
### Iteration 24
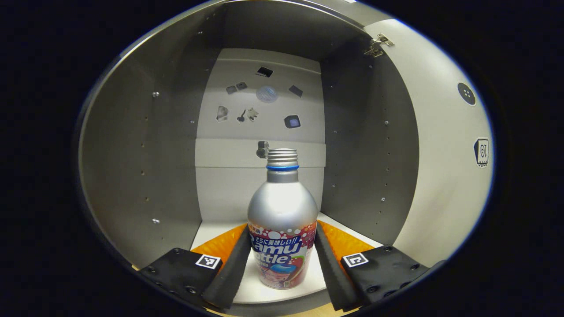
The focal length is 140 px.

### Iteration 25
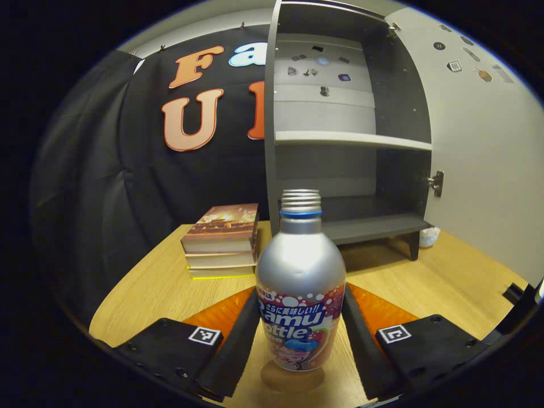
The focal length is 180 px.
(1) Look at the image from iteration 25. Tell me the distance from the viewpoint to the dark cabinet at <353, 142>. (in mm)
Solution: 285 mm
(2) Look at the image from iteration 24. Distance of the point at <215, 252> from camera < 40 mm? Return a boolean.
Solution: False
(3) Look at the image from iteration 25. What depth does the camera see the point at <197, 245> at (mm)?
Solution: 382 mm
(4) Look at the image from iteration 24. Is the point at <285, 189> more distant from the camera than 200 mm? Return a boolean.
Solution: False
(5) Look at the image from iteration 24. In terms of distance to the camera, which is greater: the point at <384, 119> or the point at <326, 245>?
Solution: The point at <384, 119>
